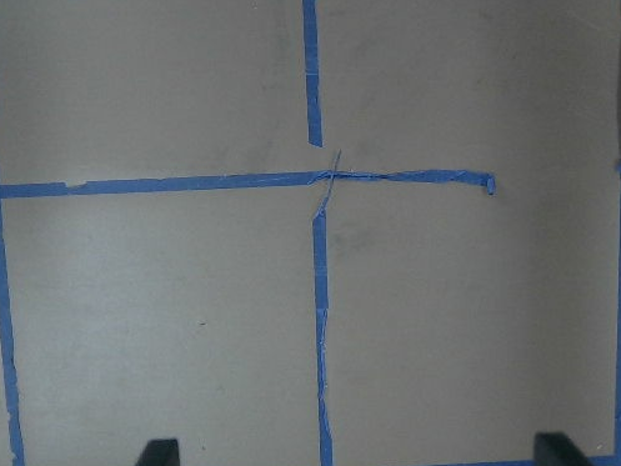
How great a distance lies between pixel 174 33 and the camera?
16.83 inches

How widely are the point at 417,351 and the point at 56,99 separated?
335 millimetres

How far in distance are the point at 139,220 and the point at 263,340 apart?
0.132 meters

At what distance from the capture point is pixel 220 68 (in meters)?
0.431

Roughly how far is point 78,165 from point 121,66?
0.264ft

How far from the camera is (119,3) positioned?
0.425m

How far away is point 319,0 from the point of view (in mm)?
427

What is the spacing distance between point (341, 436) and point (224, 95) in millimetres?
281

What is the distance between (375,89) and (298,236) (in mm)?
125

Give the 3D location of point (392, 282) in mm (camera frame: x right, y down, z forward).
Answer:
(64, 39, 450)

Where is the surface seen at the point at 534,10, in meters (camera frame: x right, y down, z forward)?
(0.166, -0.165, 0.431)

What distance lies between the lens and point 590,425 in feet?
1.527

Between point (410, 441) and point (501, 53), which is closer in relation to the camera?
point (501, 53)

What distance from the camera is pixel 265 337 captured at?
1.484 ft

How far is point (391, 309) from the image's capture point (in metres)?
0.452

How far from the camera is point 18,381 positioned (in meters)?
0.452

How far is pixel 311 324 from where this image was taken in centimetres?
45.2

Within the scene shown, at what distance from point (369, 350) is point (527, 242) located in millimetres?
149

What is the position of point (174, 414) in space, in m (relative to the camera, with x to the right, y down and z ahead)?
(-0.108, 0.144, 0.457)
